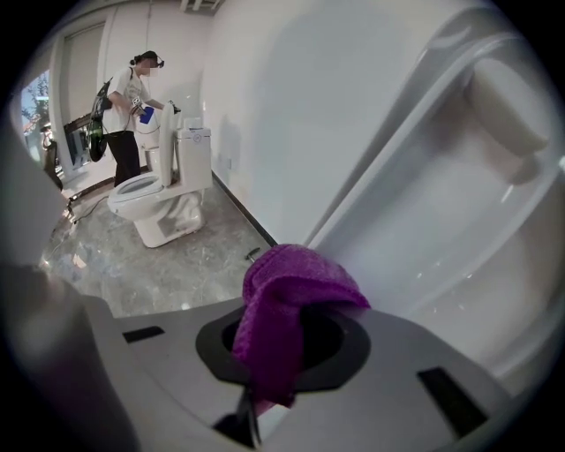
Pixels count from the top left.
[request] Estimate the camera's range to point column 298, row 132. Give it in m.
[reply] Approximately 0.489 metres
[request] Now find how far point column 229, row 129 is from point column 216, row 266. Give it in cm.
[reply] Approximately 107.3 centimetres
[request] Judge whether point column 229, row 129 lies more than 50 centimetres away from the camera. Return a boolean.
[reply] True
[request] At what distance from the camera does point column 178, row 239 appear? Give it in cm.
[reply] Approximately 84.0 centimetres
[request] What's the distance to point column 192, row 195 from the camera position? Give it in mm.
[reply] Approximately 842 millimetres
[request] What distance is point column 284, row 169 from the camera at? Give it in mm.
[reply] Approximately 626 millimetres
